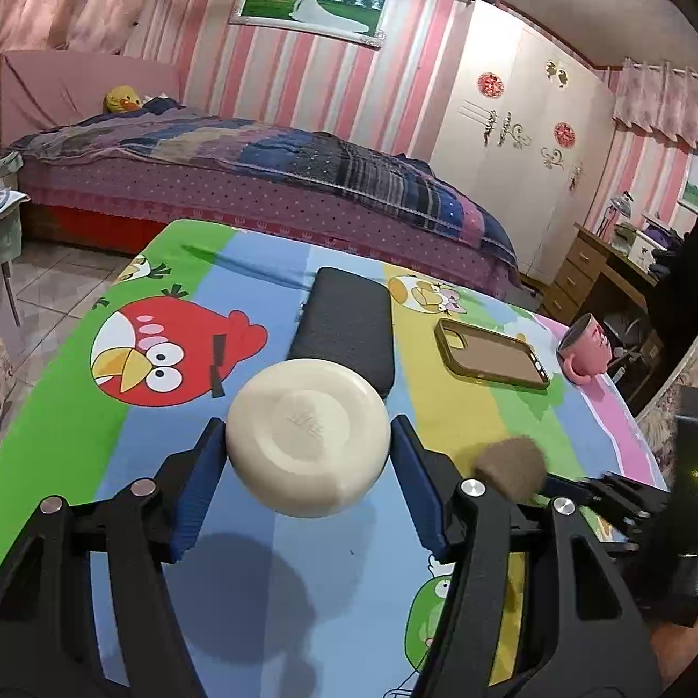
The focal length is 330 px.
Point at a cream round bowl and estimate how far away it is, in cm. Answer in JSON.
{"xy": [307, 435], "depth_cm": 10.6}
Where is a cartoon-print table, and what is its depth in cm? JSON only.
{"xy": [55, 430], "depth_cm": 14.9}
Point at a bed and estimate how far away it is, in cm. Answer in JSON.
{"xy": [253, 167], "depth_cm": 92.2}
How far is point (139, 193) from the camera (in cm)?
97.0
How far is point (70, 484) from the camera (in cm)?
13.0
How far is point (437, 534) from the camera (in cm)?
6.3
